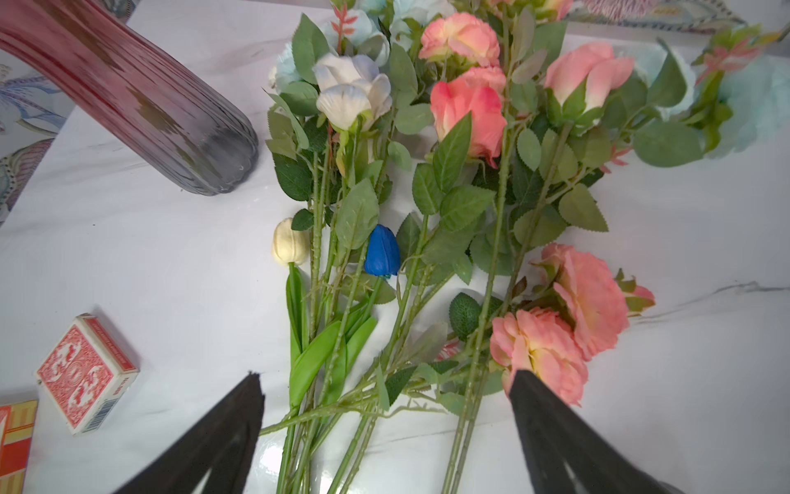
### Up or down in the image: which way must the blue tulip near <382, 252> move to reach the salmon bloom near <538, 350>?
down

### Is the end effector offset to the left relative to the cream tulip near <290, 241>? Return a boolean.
false

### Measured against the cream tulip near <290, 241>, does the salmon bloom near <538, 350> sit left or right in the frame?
right

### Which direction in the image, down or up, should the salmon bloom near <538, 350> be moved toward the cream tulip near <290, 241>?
up

